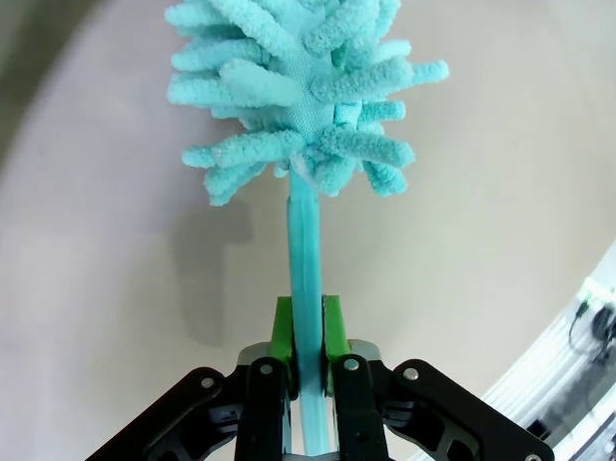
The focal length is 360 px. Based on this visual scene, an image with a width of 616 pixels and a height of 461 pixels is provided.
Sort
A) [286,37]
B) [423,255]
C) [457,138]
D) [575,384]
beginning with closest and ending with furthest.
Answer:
[286,37] < [457,138] < [423,255] < [575,384]

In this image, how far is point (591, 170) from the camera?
22.3 cm

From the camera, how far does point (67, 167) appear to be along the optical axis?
0.157 meters

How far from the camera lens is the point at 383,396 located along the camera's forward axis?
10.0 cm

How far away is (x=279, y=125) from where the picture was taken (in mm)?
103

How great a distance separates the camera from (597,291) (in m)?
0.391

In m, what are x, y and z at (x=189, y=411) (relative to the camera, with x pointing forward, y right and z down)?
(0.087, -0.033, 0.049)

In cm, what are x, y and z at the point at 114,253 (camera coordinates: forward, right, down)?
(17.9, -10.6, 1.3)

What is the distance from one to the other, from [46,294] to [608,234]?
1.469 ft

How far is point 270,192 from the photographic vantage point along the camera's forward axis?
184 millimetres

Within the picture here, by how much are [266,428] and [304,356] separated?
0.136 feet

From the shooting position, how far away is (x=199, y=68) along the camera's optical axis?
0.319 ft

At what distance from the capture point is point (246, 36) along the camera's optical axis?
9.5cm

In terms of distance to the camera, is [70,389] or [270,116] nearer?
[270,116]

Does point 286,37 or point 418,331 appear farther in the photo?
point 418,331

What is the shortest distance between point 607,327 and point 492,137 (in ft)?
2.129

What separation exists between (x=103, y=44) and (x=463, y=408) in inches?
8.12

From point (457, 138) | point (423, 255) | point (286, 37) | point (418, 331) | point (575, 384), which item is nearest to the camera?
point (286, 37)

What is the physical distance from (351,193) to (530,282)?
0.175m

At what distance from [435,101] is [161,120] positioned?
0.144 m

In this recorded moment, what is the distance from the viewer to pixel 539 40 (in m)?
0.177

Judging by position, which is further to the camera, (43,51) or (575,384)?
(575,384)

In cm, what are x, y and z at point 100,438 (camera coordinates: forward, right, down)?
(22.6, -16.9, 16.9)
